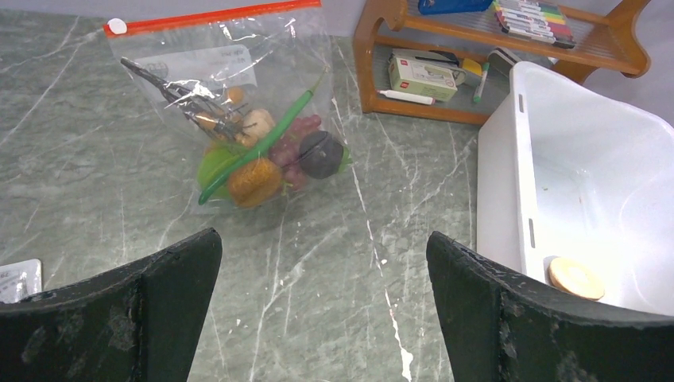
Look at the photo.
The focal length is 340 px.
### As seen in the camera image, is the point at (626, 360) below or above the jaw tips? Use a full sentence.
The point at (626, 360) appears below the jaw tips in the camera image.

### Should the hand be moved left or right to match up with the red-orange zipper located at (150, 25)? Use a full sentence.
The red-orange zipper located at (150, 25) is positioned to the gripper's left.

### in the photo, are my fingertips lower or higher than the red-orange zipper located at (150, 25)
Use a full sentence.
The fingertips are lower in the photo.

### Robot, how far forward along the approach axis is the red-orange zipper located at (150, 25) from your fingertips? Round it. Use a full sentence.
The along-axis distance from the fingertips to the red-orange zipper located at (150, 25) works out to 29 cm.

